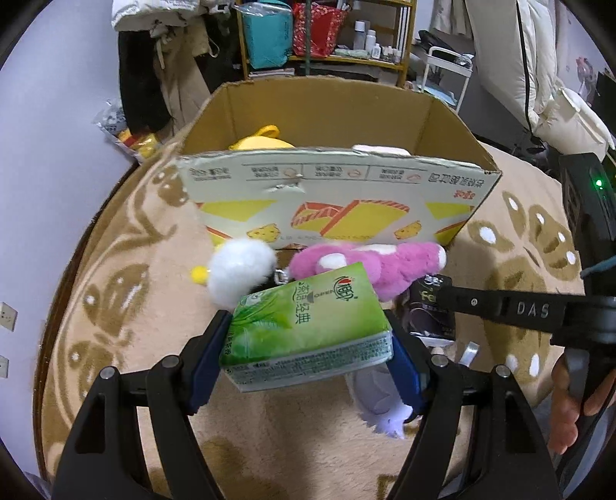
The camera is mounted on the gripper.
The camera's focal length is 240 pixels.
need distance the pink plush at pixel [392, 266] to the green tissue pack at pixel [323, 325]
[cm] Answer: 9.2 centimeters
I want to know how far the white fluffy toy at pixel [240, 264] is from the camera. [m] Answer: 0.163 meters
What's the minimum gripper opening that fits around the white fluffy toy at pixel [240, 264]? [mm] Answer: 58 millimeters
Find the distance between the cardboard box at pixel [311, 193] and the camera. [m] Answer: 0.156 meters
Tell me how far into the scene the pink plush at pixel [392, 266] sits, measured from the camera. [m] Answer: 0.160 meters
